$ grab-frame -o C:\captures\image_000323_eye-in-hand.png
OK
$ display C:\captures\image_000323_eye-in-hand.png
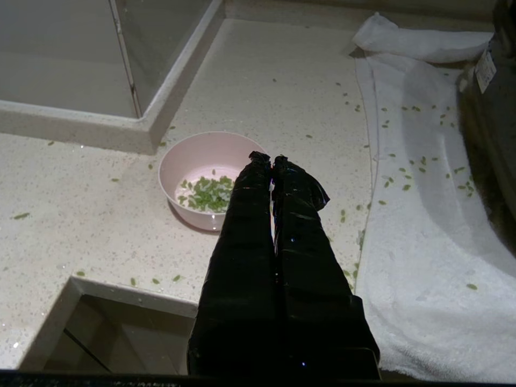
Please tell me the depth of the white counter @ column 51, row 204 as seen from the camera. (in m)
0.374 metres
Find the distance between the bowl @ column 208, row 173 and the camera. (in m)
0.417 metres
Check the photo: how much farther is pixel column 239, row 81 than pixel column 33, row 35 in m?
0.203 metres
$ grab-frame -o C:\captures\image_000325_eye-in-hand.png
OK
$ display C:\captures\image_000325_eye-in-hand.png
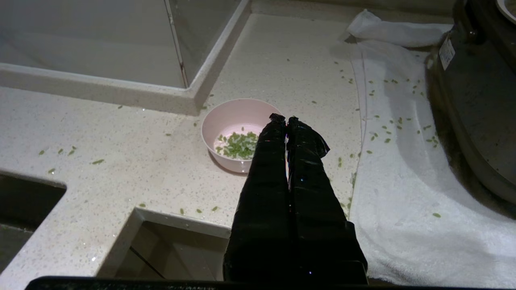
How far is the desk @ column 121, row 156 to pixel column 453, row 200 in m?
0.456 metres
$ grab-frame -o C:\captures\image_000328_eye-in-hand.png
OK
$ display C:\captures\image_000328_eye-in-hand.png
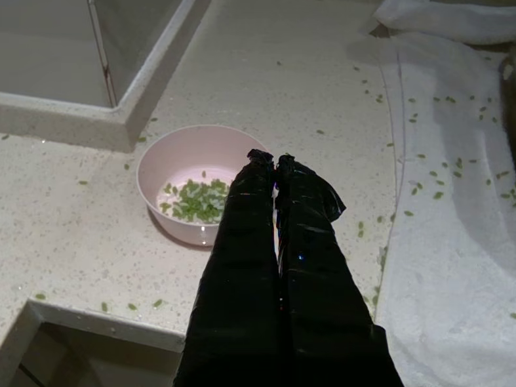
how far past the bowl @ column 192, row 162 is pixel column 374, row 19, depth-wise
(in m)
0.236 metres
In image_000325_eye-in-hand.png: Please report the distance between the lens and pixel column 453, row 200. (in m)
0.341 metres
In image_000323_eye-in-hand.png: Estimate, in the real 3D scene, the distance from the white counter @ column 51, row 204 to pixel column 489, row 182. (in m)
0.498 metres
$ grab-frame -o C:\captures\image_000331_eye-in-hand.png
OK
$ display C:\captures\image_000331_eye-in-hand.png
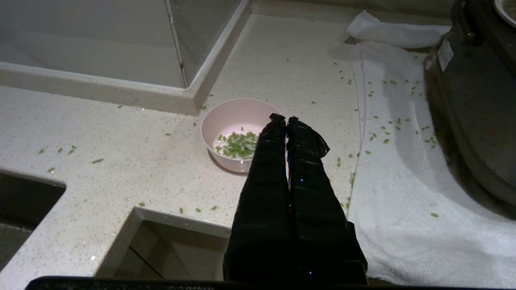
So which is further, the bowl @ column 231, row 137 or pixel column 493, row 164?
the bowl @ column 231, row 137
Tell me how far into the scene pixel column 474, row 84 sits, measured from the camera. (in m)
0.328 metres
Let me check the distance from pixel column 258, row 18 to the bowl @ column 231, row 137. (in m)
0.415 metres
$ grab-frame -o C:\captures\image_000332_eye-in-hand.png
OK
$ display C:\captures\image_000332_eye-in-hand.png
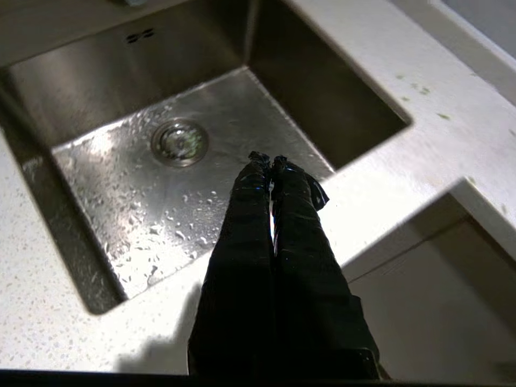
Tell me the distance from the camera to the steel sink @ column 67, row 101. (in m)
0.598 metres
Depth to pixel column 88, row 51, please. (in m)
0.553 metres
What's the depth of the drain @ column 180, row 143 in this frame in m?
0.710 metres
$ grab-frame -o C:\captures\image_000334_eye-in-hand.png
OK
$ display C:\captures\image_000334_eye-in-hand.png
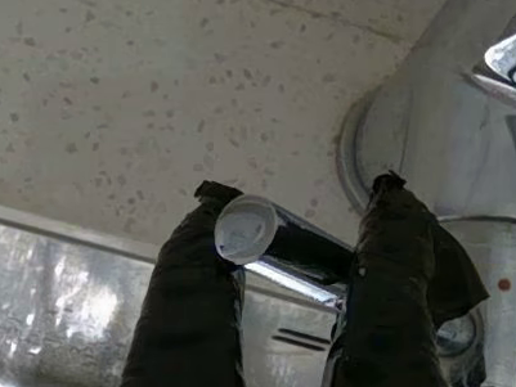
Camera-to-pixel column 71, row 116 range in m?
0.250 metres
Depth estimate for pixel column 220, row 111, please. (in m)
0.263 metres
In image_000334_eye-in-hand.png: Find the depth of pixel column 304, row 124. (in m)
0.270 metres
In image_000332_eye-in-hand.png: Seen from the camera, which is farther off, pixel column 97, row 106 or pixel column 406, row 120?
pixel column 97, row 106
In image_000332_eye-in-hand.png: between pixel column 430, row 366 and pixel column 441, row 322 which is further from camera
pixel column 430, row 366
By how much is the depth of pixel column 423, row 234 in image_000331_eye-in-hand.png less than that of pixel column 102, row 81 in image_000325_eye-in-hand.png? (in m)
0.115 metres
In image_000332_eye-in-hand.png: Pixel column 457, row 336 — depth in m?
0.706 metres
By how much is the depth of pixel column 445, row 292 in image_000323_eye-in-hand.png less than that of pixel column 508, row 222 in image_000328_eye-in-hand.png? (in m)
0.068 metres
